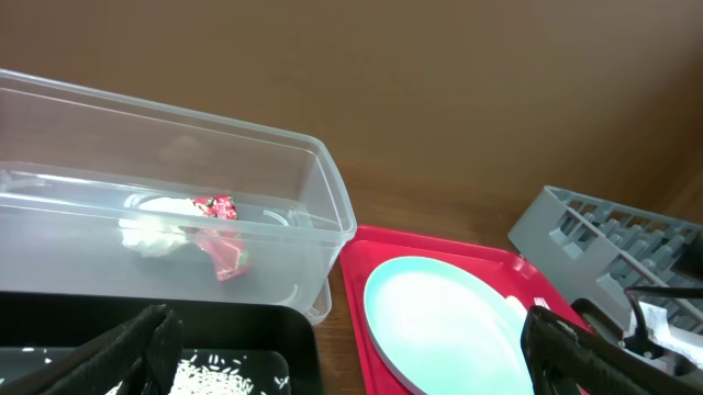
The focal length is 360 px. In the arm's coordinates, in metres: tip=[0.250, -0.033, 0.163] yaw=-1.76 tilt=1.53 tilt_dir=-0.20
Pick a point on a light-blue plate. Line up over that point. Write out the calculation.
Light-blue plate: at (450, 318)
Going straight down, the gripper lands: below the image
Error right in the image ≈ 0.165 m
Error up in the image ≈ 0.198 m
Image right, in the arm's axes = (cos(yaw), sin(yaw)) = (cos(-1.76), sin(-1.76)) = (-0.188, -0.982)
Image up, in the arm's axes = (-sin(yaw), cos(yaw)) = (0.982, -0.188)
Move = error right × image right + error up × image up = 0.165 × (-0.188, -0.982) + 0.198 × (0.982, -0.188) = (0.163, -0.199) m
New position = tip + move = (0.250, -0.033) + (0.163, -0.199) = (0.413, -0.232) m
Length of the move = √(0.163² + (-0.199)²) = 0.257 m
Lined up before the move (within 0.02 m)? 0.257 ≥ 0.02, so no
